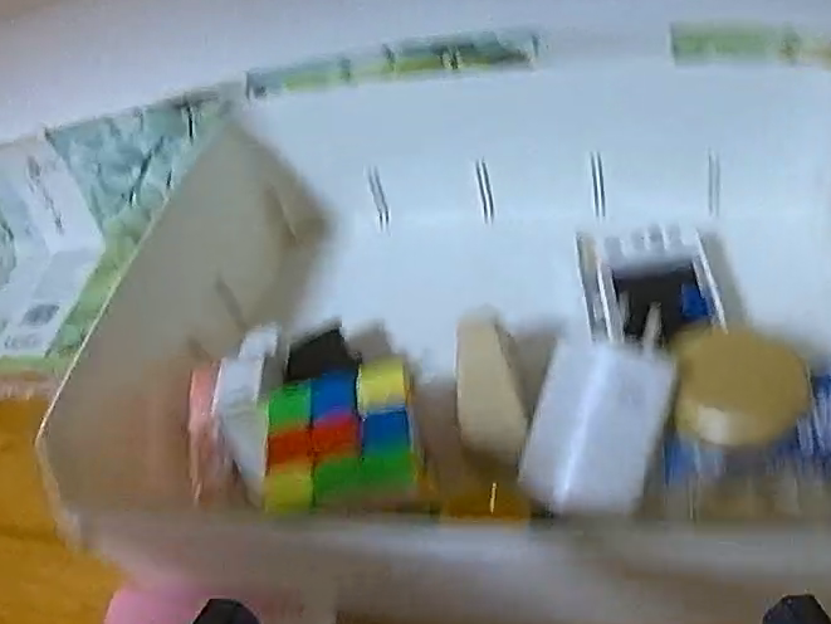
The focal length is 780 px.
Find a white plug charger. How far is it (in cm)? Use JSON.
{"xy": [599, 425], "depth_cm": 24.2}
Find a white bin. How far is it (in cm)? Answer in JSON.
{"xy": [503, 581], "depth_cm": 21.9}
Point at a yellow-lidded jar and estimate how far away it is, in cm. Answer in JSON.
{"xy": [743, 374], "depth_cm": 25.8}
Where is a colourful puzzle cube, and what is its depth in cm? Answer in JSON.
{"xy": [340, 437], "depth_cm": 26.1}
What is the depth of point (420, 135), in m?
0.371
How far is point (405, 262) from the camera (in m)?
0.393
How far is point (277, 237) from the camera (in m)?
0.407
